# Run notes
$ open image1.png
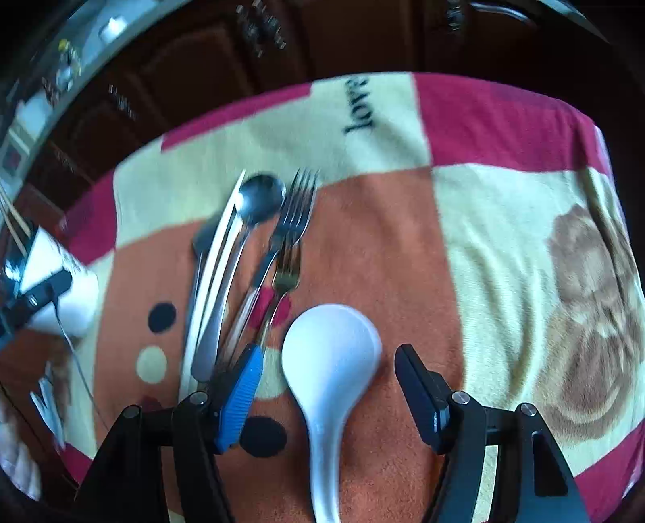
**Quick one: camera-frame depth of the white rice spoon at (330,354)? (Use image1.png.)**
5.3 inches

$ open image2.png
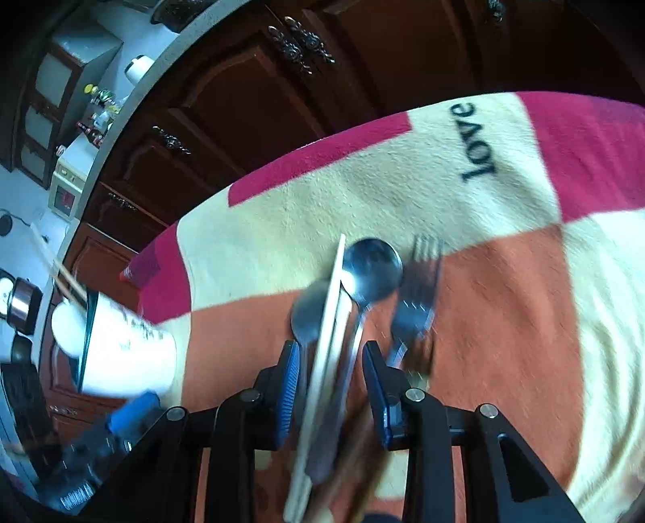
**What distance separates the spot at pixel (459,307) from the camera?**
5.0 inches

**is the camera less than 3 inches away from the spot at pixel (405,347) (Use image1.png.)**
Nope

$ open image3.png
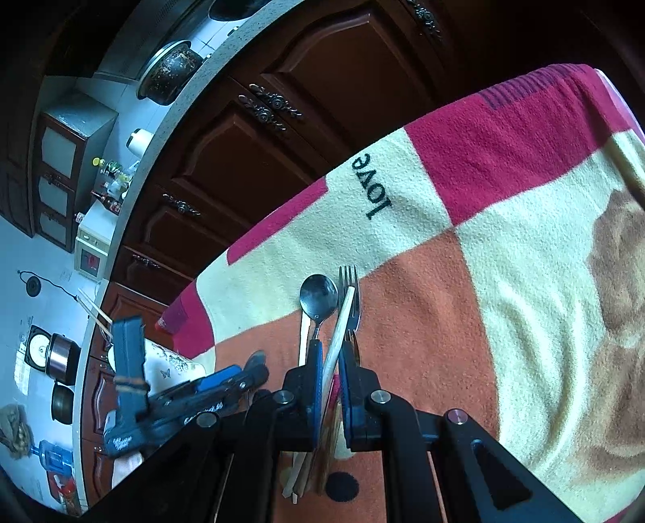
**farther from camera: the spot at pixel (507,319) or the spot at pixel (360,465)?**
The spot at pixel (360,465)

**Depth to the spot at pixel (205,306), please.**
13.5 inches

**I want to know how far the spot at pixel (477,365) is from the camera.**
5.0 inches

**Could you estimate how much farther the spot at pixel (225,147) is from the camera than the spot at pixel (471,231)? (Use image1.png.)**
1.5 inches

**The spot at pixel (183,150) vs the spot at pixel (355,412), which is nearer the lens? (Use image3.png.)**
The spot at pixel (355,412)

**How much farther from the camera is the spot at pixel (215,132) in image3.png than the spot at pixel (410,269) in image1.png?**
13.4 inches

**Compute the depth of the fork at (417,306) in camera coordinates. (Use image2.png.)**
5.4 inches

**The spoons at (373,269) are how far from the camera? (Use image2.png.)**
6.0 inches

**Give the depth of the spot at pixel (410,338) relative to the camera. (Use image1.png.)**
5.2 inches

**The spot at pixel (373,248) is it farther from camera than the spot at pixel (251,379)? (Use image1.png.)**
Yep

